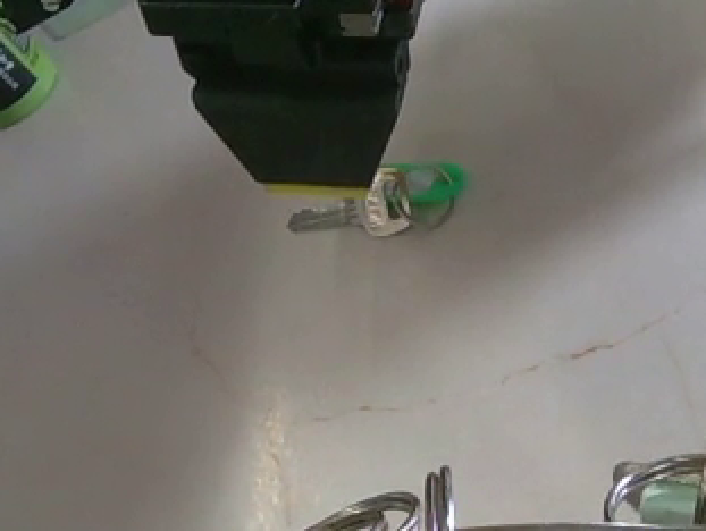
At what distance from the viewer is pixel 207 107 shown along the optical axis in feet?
0.848

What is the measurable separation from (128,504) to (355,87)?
167 mm

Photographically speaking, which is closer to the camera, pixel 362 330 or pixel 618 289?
pixel 618 289

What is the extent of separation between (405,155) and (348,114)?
3.99 inches

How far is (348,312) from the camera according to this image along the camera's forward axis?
322 millimetres

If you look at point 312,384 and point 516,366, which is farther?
point 312,384

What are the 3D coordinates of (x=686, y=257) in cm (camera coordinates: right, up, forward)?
(10.8, 0.3, 28.1)

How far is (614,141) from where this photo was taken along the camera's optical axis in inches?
12.45

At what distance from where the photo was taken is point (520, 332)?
0.952ft

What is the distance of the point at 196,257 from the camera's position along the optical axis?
0.365 m

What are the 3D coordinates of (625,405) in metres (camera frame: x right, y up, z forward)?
(0.082, -0.042, 0.263)

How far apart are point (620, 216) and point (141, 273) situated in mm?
192

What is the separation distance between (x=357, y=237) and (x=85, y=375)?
0.388 ft

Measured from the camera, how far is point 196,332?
1.128ft

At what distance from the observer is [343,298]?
325 millimetres

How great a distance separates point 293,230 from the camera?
352 mm

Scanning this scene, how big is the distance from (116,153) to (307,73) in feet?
0.638

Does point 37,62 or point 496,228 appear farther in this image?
point 37,62

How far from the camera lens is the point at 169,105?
42.4cm

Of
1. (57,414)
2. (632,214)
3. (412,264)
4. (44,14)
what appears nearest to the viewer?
(44,14)

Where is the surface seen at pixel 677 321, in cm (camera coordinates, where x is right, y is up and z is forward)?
(10.1, -1.7, 27.1)

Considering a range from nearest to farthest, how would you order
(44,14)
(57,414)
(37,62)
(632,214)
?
(44,14)
(632,214)
(57,414)
(37,62)

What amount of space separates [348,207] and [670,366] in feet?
0.457
